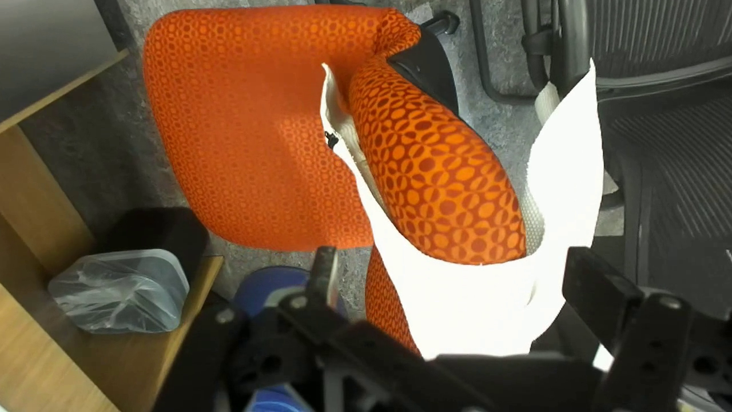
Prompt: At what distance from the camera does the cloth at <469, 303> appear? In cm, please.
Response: 36.6 centimetres.

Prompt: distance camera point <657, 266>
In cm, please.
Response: 53.6 centimetres.

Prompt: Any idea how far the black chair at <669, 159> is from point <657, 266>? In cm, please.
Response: 18.6 centimetres.

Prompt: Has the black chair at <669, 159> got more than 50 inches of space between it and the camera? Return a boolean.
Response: False

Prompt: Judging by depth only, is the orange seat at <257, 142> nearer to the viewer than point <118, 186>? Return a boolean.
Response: True

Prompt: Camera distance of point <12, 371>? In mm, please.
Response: 785 millimetres.

